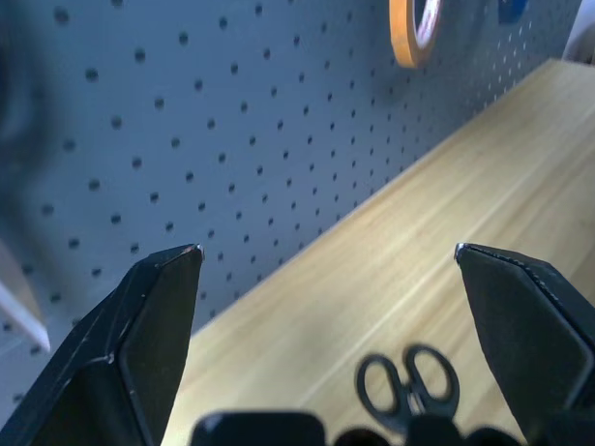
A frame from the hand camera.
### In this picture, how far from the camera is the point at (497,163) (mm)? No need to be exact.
396 mm

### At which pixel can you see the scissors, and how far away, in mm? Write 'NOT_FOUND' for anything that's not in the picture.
(408,387), 244 mm

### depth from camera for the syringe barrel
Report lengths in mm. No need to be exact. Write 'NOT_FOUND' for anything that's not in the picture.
NOT_FOUND

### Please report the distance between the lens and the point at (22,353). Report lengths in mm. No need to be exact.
212 mm

